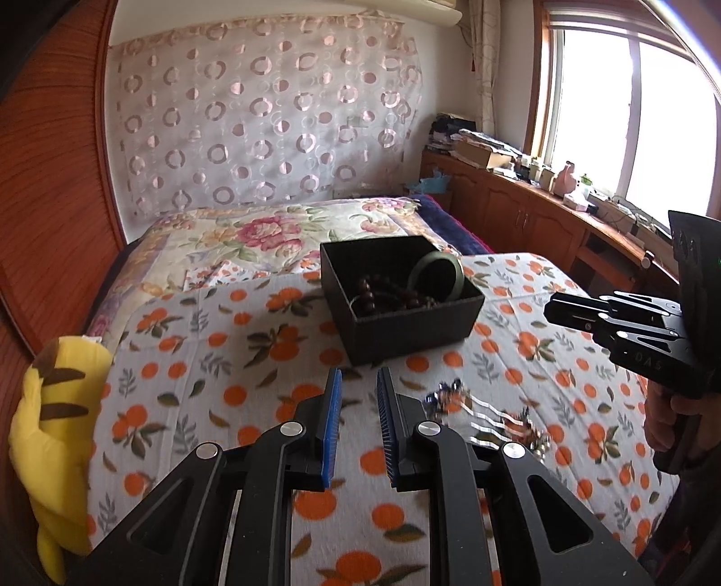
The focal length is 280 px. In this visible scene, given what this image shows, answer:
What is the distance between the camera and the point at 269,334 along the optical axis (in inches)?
10.38

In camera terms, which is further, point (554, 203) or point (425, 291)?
point (554, 203)

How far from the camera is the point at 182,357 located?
0.754ft

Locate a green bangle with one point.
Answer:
[435, 277]

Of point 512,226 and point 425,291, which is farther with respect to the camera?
point 512,226

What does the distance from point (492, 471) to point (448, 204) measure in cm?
205.4

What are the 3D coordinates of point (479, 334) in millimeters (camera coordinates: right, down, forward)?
(129, 30, 280)

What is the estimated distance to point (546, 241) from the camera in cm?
120.3

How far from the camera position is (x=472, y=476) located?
56mm

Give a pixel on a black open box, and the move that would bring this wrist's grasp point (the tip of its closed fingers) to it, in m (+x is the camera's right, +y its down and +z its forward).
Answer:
(401, 298), offset (0.045, -0.044, 0.165)

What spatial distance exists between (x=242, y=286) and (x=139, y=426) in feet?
0.671

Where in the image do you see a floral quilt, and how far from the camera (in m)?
(271, 235), 1.034 m

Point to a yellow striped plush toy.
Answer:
[50,424]

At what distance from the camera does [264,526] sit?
0.043m

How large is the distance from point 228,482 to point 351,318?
158 millimetres

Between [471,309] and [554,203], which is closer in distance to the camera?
[471,309]

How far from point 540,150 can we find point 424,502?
222.2 centimetres

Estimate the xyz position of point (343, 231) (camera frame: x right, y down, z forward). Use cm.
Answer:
(-6.7, -30.3, 108.3)

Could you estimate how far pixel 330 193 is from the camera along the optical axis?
2041mm

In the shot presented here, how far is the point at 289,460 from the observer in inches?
2.72

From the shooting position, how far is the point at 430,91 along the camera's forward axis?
1.689 metres
